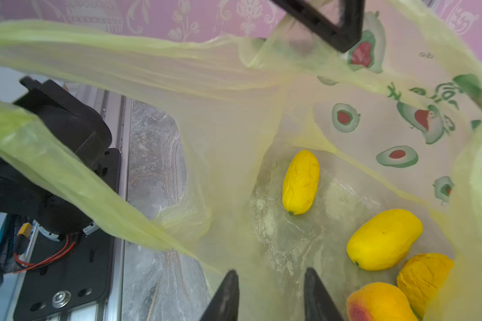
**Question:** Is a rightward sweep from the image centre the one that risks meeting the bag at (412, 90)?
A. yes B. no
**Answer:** A

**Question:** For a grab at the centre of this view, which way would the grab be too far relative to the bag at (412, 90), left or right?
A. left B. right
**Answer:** A

